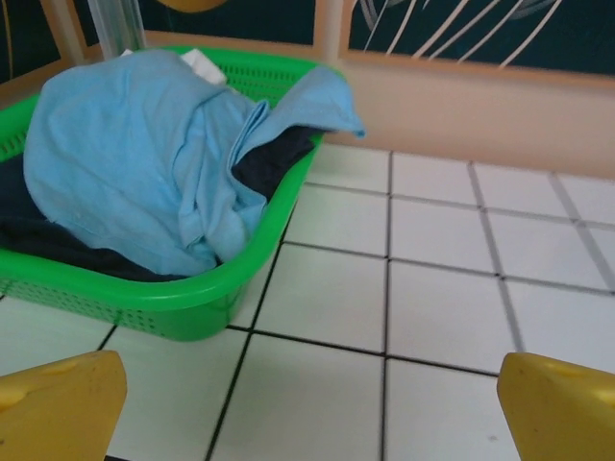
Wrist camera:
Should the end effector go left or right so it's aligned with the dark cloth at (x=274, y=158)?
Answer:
left
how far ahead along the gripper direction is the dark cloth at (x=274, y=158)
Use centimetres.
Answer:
19.1
